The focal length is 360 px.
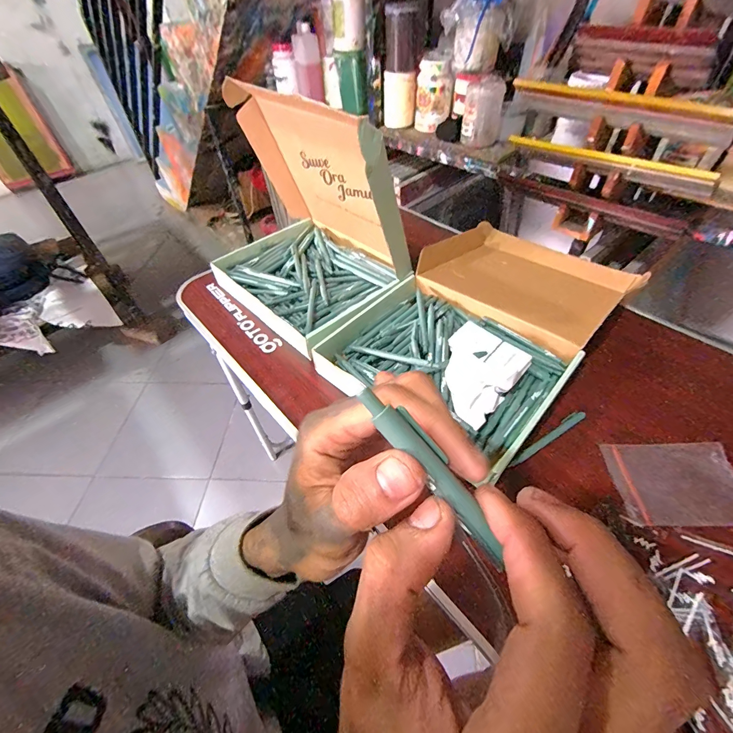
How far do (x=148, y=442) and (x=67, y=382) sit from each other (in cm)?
40.0

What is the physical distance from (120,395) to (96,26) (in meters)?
1.875

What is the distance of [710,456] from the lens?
44.2 cm

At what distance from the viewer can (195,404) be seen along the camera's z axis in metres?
1.407

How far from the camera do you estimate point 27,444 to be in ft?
4.066

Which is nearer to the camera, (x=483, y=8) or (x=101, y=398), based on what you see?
(x=483, y=8)

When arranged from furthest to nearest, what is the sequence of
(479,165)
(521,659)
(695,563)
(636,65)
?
(479,165) → (636,65) → (695,563) → (521,659)

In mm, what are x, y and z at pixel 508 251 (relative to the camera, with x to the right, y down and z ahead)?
(295, -239, 744)

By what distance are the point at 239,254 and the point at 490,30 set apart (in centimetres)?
75.0

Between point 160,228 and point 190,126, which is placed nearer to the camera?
point 190,126

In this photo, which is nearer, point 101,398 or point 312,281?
point 312,281

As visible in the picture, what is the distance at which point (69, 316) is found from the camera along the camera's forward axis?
49.37 inches

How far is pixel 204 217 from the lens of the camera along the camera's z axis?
2036 mm

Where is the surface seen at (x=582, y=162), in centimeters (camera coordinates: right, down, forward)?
(41.3, -39.1, 68.5)

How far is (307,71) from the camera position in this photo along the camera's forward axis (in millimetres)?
1168

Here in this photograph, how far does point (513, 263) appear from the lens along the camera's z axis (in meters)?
0.710

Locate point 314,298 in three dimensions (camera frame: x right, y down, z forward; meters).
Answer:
(-0.091, -0.118, 0.625)

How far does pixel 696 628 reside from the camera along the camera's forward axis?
34.3cm

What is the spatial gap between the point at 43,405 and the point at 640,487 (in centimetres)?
176.3

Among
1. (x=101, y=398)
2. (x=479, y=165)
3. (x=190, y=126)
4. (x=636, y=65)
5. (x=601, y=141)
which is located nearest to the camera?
(x=636, y=65)

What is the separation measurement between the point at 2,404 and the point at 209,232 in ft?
4.179

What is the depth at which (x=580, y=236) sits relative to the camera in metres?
0.744

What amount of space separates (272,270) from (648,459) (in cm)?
67.1
